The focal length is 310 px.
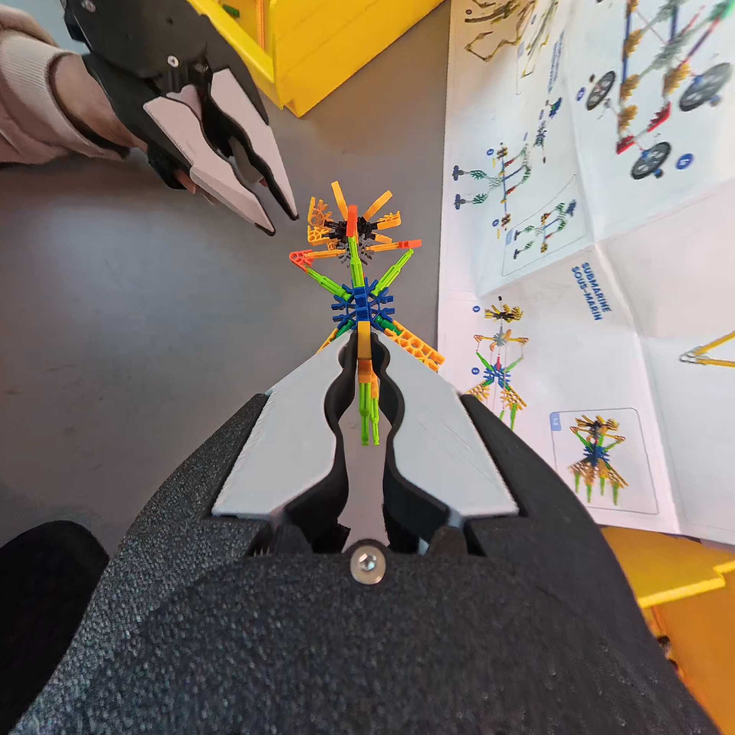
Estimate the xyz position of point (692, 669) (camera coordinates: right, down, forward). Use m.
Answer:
(0.251, 0.234, 0.239)

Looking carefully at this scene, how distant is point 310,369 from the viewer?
0.354ft

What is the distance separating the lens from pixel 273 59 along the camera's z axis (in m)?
0.249

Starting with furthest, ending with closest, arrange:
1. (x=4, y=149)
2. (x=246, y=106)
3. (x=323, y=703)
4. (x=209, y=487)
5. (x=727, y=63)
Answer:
1. (x=4, y=149)
2. (x=246, y=106)
3. (x=727, y=63)
4. (x=209, y=487)
5. (x=323, y=703)

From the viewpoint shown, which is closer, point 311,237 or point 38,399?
point 311,237

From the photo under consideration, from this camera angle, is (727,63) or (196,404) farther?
(196,404)

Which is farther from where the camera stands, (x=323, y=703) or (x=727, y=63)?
(x=727, y=63)

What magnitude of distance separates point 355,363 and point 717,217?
19.5 centimetres

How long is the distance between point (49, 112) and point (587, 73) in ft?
1.310

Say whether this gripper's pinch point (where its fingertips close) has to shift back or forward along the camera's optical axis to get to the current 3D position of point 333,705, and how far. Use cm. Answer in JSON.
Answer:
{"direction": "back", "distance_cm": 11.4}

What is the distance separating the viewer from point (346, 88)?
0.322 metres

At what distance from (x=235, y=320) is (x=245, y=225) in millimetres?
97

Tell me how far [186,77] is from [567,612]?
1.071 ft

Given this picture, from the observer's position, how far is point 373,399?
155 millimetres

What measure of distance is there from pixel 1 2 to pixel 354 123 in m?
0.416

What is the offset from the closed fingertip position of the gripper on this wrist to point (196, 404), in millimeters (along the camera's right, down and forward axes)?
(-160, 49, 135)

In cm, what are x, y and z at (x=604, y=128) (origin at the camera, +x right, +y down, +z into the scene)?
(14.4, -14.5, 18.7)

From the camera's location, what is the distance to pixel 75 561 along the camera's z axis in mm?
258

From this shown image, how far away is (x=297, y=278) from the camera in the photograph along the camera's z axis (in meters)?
0.300

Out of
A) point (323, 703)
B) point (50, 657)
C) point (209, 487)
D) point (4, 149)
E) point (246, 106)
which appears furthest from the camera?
point (4, 149)

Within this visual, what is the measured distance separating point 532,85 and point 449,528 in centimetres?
37.1

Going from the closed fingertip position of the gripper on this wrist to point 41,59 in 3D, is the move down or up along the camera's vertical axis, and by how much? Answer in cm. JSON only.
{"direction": "up", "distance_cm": 21.7}

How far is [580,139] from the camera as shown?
0.202m

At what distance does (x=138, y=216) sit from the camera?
31.0 centimetres

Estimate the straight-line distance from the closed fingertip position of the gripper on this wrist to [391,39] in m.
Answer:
0.365

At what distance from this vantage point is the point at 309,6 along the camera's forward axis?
23.5cm

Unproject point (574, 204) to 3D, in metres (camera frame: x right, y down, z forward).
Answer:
(0.141, -0.111, 0.211)
